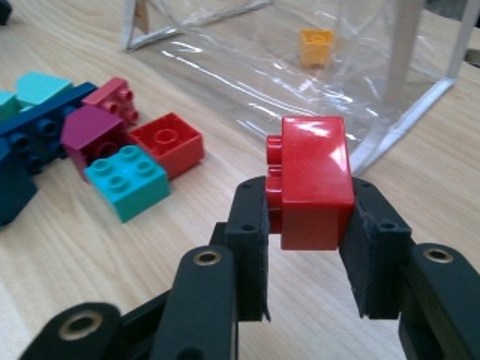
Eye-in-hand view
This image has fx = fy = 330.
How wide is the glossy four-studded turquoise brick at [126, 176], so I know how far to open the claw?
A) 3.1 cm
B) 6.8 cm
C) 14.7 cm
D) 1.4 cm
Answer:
A) 3.1 cm
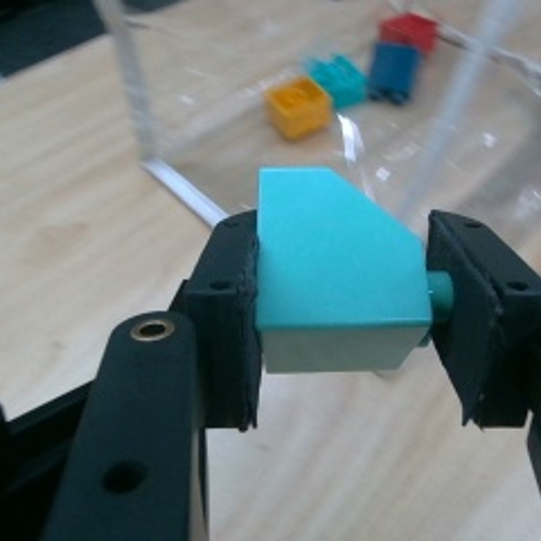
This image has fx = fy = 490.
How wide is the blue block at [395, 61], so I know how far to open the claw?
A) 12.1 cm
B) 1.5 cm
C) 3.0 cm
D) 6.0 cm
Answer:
C) 3.0 cm
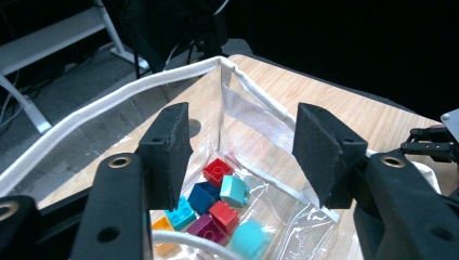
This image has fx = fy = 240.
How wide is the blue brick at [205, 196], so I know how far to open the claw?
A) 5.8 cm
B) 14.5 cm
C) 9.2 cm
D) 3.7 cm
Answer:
D) 3.7 cm
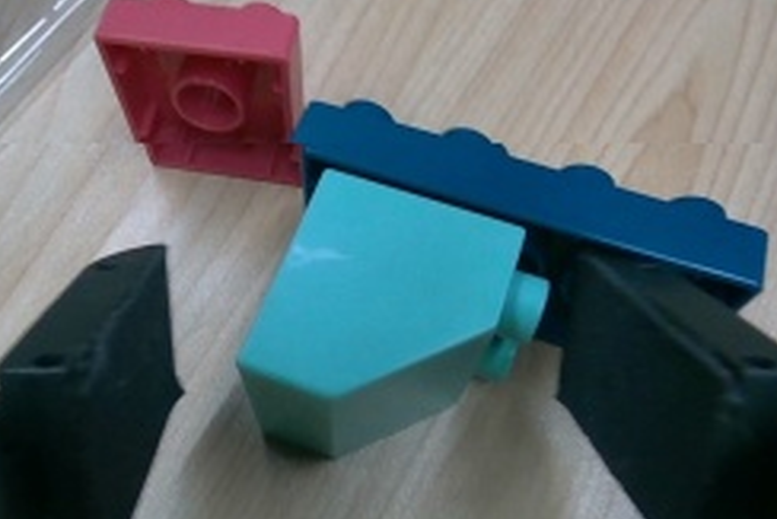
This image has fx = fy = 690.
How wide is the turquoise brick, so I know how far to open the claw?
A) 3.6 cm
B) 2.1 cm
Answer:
A) 3.6 cm
